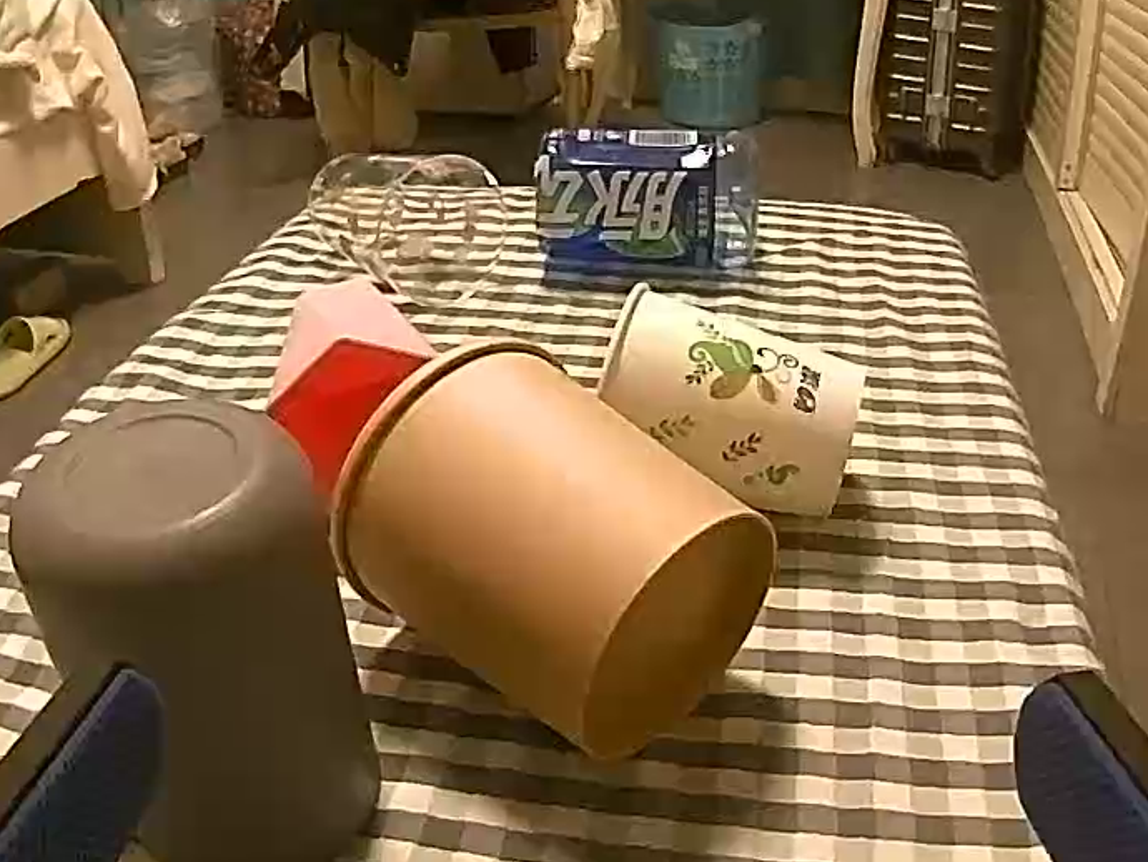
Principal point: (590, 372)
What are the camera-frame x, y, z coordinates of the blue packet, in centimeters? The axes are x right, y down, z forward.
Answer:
2.4, -7.2, 49.5
